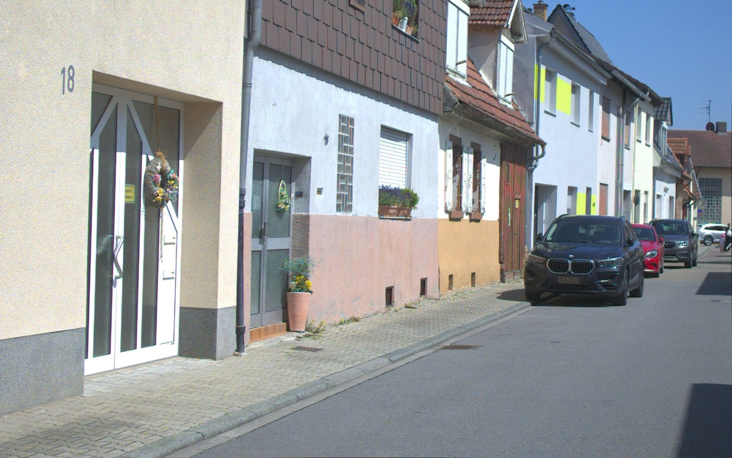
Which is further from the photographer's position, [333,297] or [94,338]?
[333,297]

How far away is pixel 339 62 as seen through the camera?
16011 millimetres

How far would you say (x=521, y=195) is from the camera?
29.4 metres

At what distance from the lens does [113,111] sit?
11.1 m

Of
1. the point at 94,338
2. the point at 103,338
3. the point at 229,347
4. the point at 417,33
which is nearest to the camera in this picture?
the point at 94,338

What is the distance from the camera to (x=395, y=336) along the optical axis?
16.0 metres

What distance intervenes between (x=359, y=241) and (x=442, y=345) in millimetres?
2192

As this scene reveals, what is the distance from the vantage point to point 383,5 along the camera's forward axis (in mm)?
17731

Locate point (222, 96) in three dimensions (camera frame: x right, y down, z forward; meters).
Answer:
(-1.34, -1.20, 12.36)

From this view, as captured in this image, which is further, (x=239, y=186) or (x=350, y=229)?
(x=350, y=229)

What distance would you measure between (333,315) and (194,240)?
3.82m

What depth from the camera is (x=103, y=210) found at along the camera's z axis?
36.1ft

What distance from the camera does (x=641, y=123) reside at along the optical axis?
49318 millimetres

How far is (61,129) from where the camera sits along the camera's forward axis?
9473 mm

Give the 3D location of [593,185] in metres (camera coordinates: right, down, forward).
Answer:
(6.75, -1.13, 38.45)

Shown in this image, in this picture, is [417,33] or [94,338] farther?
[417,33]

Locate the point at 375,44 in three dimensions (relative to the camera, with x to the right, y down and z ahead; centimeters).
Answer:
(16, -239, 1745)

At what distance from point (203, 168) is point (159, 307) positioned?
140 centimetres

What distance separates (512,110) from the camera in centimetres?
2839

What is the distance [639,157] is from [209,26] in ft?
127

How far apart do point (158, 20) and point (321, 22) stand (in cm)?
439

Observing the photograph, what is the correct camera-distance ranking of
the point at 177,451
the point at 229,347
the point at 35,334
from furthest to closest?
the point at 229,347
the point at 35,334
the point at 177,451

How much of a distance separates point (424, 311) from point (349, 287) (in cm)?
319
